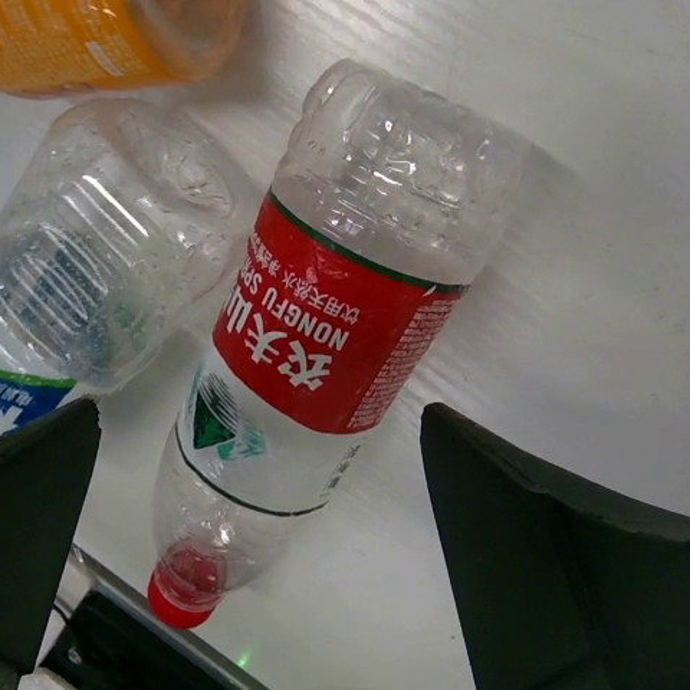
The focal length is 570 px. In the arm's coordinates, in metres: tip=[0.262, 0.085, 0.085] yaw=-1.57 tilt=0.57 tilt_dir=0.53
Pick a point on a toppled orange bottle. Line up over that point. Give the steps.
Toppled orange bottle: pixel (22, 46)
Going straight down, the gripper lands at: (271, 393)
Offset right in the picture ≈ -0.072 m
Offset up in the picture ≈ 0.091 m
Picture right, in the arm's axes = (cos(yaw), sin(yaw)) = (cos(-1.57), sin(-1.57)) = (0.001, -1.000)
Picture up, in the arm's axes = (-sin(yaw), cos(yaw)) = (1.000, 0.001)
Move = offset right × picture right + offset up × picture up = -0.072 × (0.001, -1.000) + 0.091 × (1.000, 0.001) = (0.091, 0.072) m
Target = tip + move = (0.262, 0.085) + (0.091, 0.072) = (0.353, 0.157) m
Distance to move = √(0.091² + 0.072²) = 0.116 m
Lined up to begin with (within 0.02 m)? 0.116 ≥ 0.02, so no
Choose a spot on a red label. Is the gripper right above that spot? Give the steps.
Red label: pixel (321, 329)
Going straight down, the gripper lands at: (271, 393)
Offset right in the picture ≈ 0.014 m
Offset up in the picture ≈ 0.021 m
Picture right, in the arm's axes = (cos(yaw), sin(yaw)) = (cos(-1.57), sin(-1.57)) = (0.001, -1.000)
Picture up, in the arm's axes = (-sin(yaw), cos(yaw)) = (1.000, 0.001)
Move = offset right × picture right + offset up × picture up = 0.014 × (0.001, -1.000) + 0.021 × (1.000, 0.001) = (0.021, -0.014) m
Target = tip + move = (0.262, 0.085) + (0.021, -0.014) = (0.283, 0.071) m
Distance to move = √(0.021² + (-0.014)²) = 0.025 m
Lined up (within 0.02 m)? 0.025 ≥ 0.02, so no
